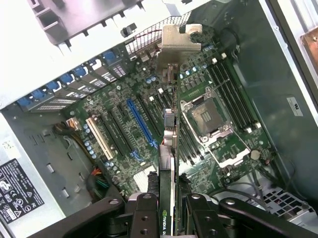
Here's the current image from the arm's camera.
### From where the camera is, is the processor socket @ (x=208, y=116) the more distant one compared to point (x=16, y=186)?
Yes

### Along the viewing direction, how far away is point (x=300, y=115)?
About 27.1 centimeters

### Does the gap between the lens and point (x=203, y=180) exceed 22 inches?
No

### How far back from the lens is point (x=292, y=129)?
About 30.2 centimeters

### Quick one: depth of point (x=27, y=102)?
About 24.7 centimeters

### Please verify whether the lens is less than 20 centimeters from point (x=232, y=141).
No

